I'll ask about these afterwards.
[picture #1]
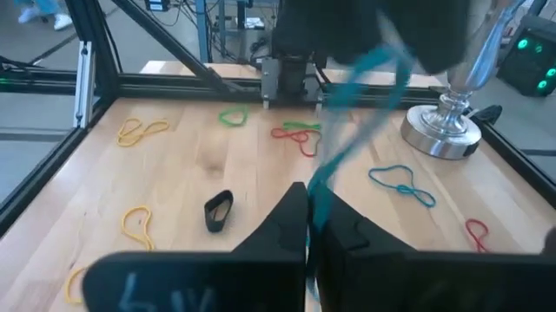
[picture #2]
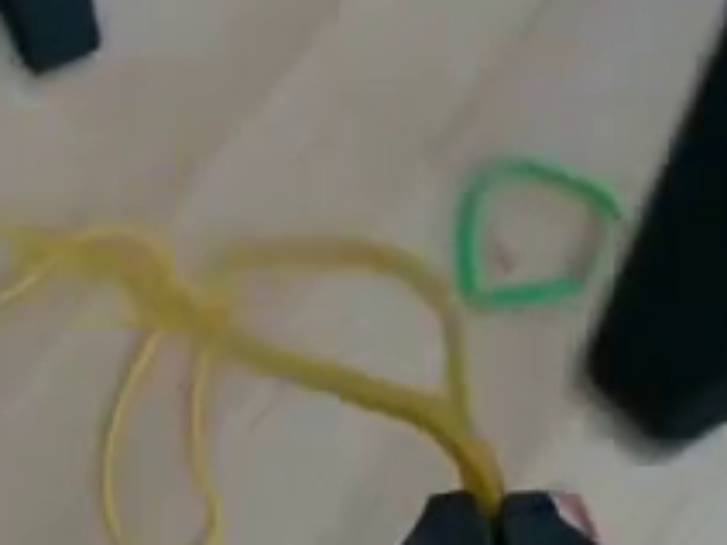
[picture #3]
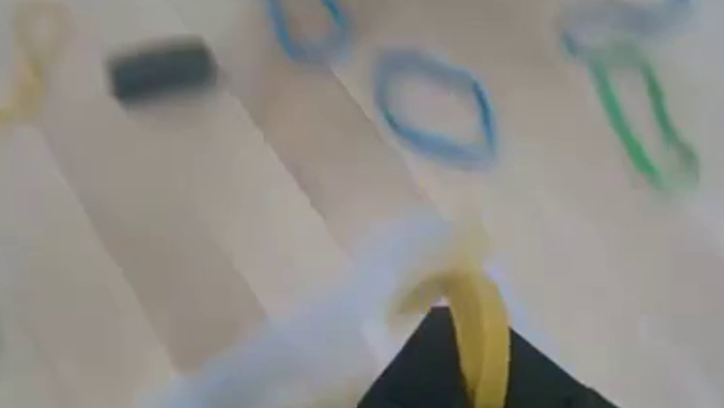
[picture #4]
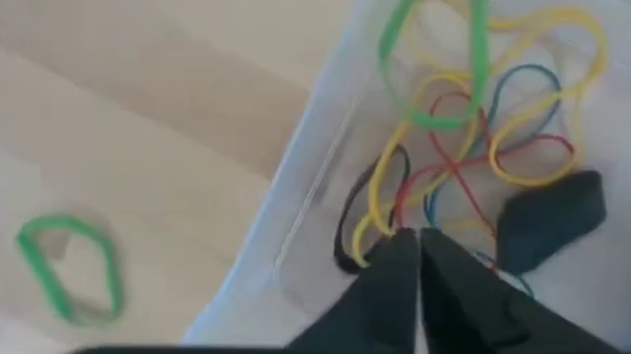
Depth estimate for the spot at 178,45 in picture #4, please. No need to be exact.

0.23 metres from the camera.

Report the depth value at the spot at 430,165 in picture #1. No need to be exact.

About 0.46 metres from the camera.

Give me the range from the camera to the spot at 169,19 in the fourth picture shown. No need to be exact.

Depth: 0.23 metres.

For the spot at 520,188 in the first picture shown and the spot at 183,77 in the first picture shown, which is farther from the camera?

The spot at 183,77 in the first picture shown, by depth.

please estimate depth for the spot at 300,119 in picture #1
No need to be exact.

Looks like 0.54 metres.

